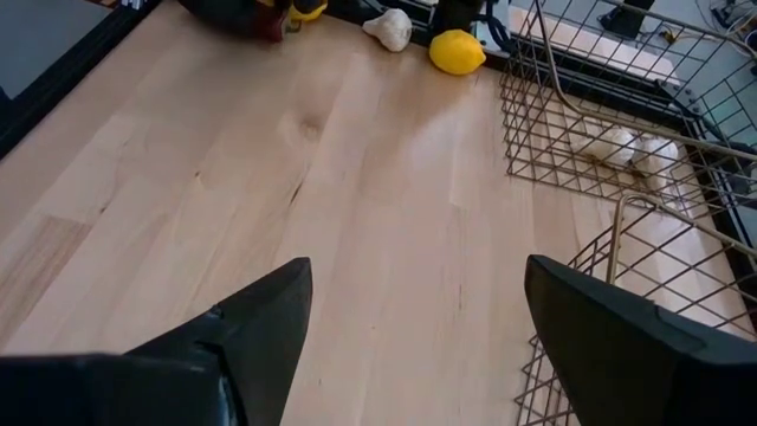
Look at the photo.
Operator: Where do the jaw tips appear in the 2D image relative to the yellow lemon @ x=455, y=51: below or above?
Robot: Below.
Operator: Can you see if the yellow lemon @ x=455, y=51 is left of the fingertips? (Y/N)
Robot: N.
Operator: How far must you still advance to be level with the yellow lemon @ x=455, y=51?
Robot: 16.5 inches.
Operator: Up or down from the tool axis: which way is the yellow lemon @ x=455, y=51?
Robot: Up.
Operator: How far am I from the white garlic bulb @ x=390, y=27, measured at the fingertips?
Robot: 17.6 inches.
